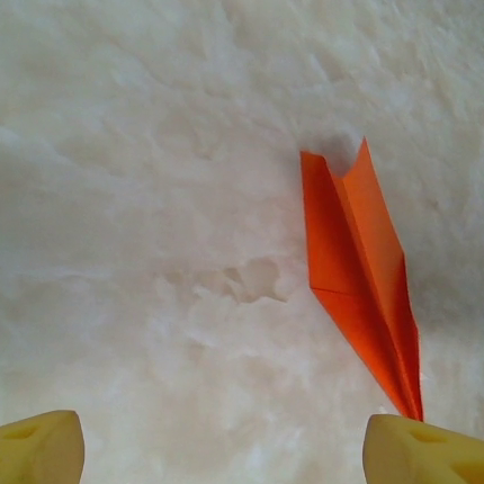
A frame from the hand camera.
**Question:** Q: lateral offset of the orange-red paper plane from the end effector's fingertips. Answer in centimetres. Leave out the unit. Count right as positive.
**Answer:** +8.8

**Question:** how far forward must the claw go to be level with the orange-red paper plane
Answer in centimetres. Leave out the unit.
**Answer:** 20.0

